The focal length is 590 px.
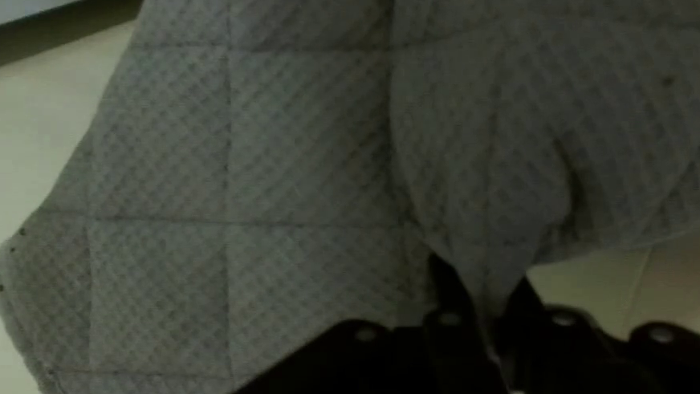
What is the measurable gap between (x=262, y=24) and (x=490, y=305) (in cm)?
9.1

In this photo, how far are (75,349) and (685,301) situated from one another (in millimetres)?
441

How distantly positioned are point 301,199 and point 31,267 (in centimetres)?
9.1

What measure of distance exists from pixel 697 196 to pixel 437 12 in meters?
0.073

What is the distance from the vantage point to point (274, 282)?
16.9 centimetres

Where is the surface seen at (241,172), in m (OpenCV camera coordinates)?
(-0.030, -0.007, 0.165)

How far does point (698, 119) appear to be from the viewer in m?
0.126

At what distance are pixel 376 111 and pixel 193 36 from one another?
5.3 cm

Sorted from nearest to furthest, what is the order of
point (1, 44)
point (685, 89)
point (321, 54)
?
point (685, 89)
point (321, 54)
point (1, 44)

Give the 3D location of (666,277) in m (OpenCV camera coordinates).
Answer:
(0.260, 0.066, 0.475)

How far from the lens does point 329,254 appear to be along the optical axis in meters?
0.164

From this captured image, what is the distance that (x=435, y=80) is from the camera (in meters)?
0.140

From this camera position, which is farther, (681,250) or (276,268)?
(681,250)

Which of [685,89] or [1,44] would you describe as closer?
[685,89]

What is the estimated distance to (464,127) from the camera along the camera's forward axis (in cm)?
13.4

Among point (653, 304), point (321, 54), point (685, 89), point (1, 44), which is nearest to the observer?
point (685, 89)

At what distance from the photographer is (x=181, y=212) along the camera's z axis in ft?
0.566

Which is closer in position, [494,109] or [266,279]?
[494,109]

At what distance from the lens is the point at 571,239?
140 millimetres

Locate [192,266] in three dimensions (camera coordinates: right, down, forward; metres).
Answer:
(-0.047, 0.021, 0.174)

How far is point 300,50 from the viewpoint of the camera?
0.155 m

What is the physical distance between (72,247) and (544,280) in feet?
1.284

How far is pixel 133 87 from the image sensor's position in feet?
0.554
